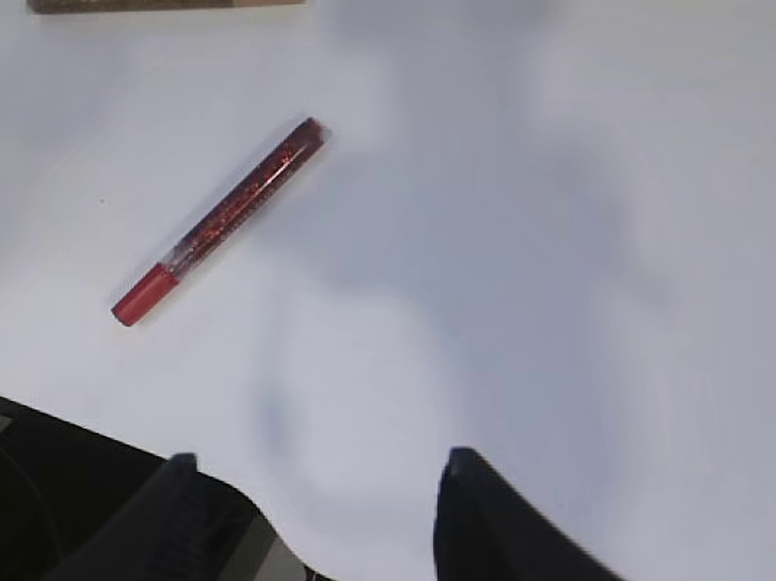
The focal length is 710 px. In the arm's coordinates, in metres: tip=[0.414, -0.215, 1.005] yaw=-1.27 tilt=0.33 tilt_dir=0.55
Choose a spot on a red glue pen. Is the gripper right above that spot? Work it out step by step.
Red glue pen: at (227, 220)
Where the gripper would land: (346, 327)
Gap right in the image ≈ -0.055 m
Gap up in the image ≈ 0.050 m
Image right, in the arm's axes = (cos(yaw), sin(yaw)) = (cos(-1.27), sin(-1.27)) = (0.296, -0.955)
Image up, in the arm's axes = (-sin(yaw), cos(yaw)) = (0.955, 0.296)
Move = gap right × image right + gap up × image up = -0.055 × (0.296, -0.955) + 0.050 × (0.955, 0.296) = (0.031, 0.067) m
New position = tip + move = (0.414, -0.215) + (0.031, 0.067) = (0.445, -0.148) m
Distance to move = √(0.031² + 0.067²) = 0.074 m
Lined up (within 0.02 m)? 0.074 ≥ 0.02, so no
